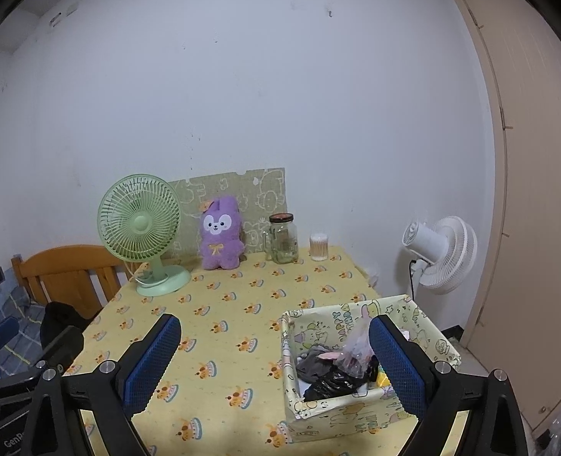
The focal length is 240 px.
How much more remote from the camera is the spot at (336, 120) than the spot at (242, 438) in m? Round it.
0.53 m.
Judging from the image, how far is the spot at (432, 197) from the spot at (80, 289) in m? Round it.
1.57 m.
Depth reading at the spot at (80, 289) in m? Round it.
0.75 m.
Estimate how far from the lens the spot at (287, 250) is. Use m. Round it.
0.71 m.
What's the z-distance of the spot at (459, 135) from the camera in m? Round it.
0.77 m.
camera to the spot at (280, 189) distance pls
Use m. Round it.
0.78 m.
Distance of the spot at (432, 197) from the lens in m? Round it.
0.83 m.
